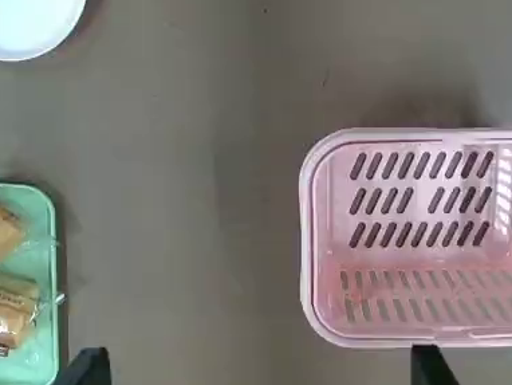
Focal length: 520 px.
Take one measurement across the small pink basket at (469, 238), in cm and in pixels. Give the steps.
Real size ≈ 19.2 cm
Edges: (459, 130), (460, 344)
Apparent size = √((460 − 459)² + (344 − 130)²) = 214 px
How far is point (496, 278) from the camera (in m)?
0.57
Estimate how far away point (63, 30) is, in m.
0.56
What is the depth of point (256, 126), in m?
0.59
